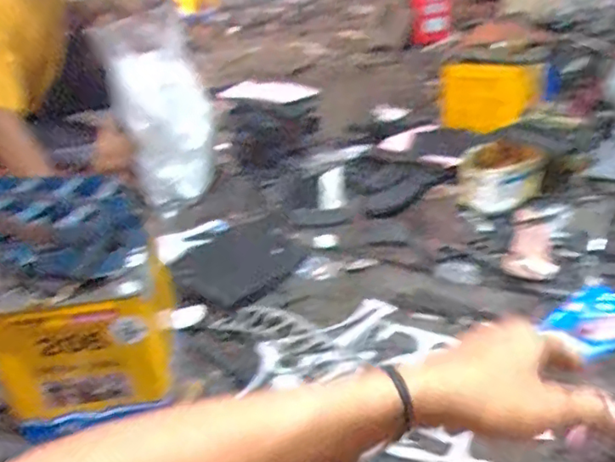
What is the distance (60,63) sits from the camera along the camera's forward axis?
142.3cm

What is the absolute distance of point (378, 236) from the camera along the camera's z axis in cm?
137.6

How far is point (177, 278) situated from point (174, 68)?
549 mm

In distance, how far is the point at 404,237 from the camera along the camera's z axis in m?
1.37

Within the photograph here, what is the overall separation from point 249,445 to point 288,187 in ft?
4.29

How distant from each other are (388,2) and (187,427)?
104.54 inches

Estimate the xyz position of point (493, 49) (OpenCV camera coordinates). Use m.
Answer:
(0.527, -0.515, 1.627)

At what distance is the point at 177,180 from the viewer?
146.9 cm

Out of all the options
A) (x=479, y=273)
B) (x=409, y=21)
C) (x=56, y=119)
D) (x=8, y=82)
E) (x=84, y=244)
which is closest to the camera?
(x=84, y=244)

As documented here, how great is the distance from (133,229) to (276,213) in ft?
2.08

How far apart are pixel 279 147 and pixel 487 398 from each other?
135.5 centimetres

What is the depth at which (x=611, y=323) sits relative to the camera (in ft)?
3.47

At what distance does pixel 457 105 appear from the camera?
1702 mm

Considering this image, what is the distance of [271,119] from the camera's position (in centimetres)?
157.8

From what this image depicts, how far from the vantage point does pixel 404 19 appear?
2.61m

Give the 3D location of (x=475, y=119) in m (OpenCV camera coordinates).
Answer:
(0.505, -0.337, 1.727)

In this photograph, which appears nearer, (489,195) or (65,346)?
(65,346)

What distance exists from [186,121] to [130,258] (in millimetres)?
701

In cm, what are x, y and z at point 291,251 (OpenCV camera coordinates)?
(-3.7, 4.9, 133.6)

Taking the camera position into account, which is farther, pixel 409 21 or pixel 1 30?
pixel 409 21

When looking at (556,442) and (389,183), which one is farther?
(389,183)

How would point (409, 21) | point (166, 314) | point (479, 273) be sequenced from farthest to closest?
point (409, 21), point (479, 273), point (166, 314)

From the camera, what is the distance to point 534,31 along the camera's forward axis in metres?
1.77
